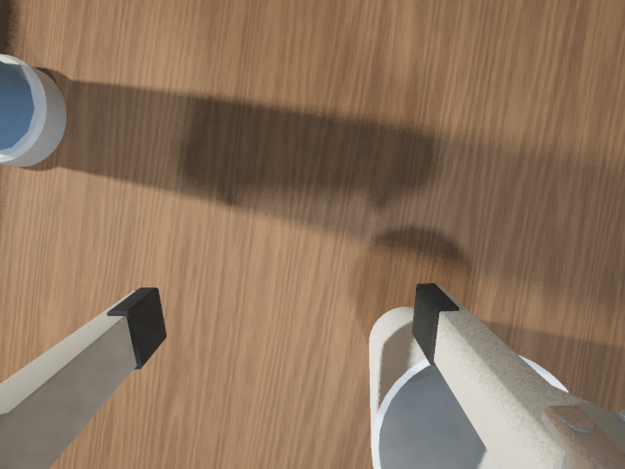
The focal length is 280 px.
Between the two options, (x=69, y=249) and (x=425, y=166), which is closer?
(x=425, y=166)

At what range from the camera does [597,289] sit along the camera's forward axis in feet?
0.705

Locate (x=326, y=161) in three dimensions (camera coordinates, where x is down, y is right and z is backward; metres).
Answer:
(-0.060, 0.012, -0.229)

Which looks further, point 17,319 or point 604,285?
point 17,319

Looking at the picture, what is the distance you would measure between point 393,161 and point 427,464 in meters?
0.199

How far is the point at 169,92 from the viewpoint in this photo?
0.238m

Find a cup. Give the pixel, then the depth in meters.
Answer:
[419, 405], 0.197 meters

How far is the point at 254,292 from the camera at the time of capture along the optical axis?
9.24 inches

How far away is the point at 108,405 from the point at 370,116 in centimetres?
33.7

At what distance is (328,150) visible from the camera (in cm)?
22.9

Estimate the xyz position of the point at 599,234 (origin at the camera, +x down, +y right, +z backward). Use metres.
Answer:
(0.000, 0.222, -0.214)

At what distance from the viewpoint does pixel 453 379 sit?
0.262ft

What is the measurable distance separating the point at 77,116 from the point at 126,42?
0.077 metres

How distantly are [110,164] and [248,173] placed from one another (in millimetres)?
124

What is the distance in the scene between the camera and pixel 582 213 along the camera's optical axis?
21.5 cm

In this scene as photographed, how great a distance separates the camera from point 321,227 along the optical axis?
0.230 metres

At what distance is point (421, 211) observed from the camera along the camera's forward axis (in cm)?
22.4
